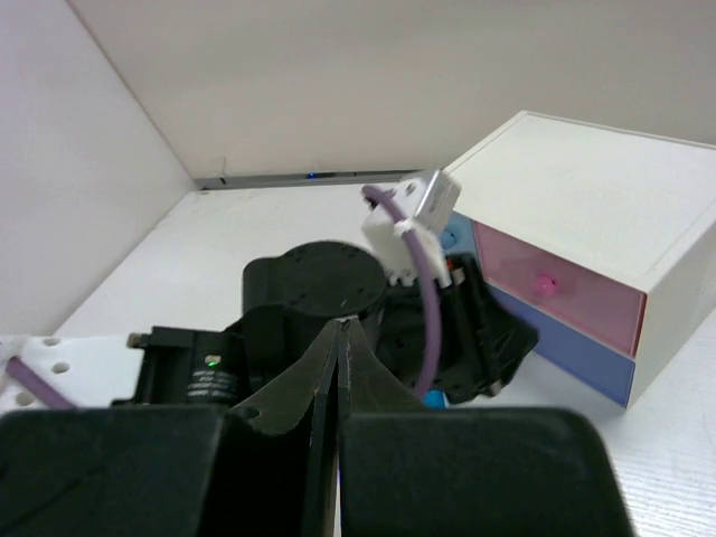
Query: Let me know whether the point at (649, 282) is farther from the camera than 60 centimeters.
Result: Nope.
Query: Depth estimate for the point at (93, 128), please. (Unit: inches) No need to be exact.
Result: 32 inches.
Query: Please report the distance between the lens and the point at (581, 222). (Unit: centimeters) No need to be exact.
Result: 34 centimeters.
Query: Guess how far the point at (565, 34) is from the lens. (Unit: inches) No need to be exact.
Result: 21 inches.
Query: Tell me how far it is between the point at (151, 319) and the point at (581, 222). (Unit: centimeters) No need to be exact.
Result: 63 centimeters.
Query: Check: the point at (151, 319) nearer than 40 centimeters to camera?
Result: Nope.
